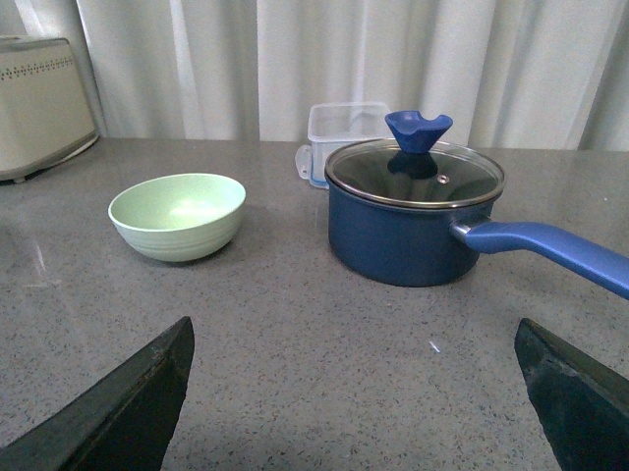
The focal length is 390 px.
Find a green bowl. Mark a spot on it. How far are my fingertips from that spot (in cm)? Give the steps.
Where the fingertips would meet: at (345, 328), depth ≈ 10.0 cm
Green bowl: at (175, 218), depth ≈ 44.7 cm
Forward = object depth - fingertip depth = 44.7 - 10.0 = 34.7 cm
Right of the fingertips ≈ -16.7 cm
Down from the fingertips ≈ -4.8 cm
Distance = √(forward² + right² + down²) = √(34.7² + (-16.7)² + (-4.8)²) = 38.8 cm
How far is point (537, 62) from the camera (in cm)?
64.1
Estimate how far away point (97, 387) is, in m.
0.073
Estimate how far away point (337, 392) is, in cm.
26.1
